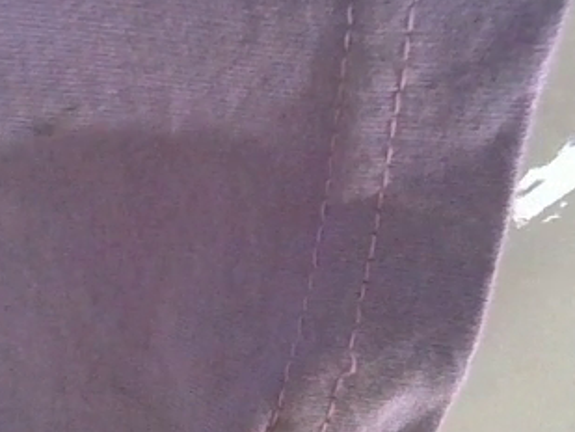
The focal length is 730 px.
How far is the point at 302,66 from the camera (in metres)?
0.084

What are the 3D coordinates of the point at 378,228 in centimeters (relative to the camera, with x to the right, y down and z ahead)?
(1.1, 0.2, 9.0)

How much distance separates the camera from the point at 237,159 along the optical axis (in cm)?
8.9

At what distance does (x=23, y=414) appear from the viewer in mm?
101

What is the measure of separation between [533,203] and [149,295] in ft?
0.173

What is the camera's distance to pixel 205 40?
0.082 meters

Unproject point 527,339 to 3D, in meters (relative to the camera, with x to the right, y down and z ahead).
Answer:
(0.034, 0.018, 0.108)

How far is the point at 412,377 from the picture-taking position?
9.5cm

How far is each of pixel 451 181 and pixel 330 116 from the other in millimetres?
16

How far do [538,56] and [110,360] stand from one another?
6.5 centimetres

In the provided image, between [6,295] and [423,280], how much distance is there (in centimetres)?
5.4

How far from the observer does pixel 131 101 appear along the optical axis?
85 millimetres

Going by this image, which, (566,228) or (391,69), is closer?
(391,69)

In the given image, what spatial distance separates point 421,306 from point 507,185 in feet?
0.058

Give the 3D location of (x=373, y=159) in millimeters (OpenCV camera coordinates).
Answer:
(10, -7, 87)

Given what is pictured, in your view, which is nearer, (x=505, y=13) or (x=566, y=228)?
(x=505, y=13)

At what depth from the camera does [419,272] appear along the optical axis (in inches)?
3.62

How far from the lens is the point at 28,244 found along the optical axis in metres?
0.093

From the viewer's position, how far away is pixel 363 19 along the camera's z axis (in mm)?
81
